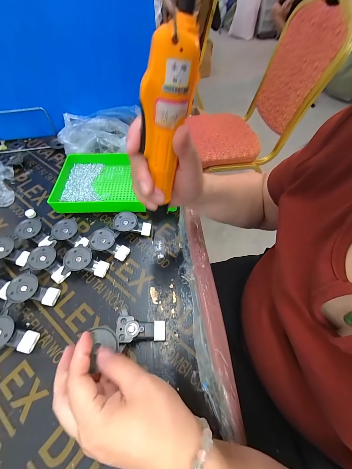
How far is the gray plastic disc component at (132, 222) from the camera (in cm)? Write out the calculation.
Opposite edges: (113, 219), (151, 226)
True size ≈ 7.2 cm
Apparent size = √((151 − 113)² + (226 − 219)²) = 39 px
Focal length ≈ 210 px
Distance = focal length × true size ÷ apparent size = 210 × 7.2 ÷ 39 = 38.8 cm
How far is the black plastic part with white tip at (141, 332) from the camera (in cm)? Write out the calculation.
Opposite edges: (115, 329), (165, 329)
True size ≈ 7.0 cm
Apparent size = 165 − 115 = 50 px
Distance = focal length × true size ÷ apparent size = 210 × 7.0 ÷ 50 = 29.4 cm
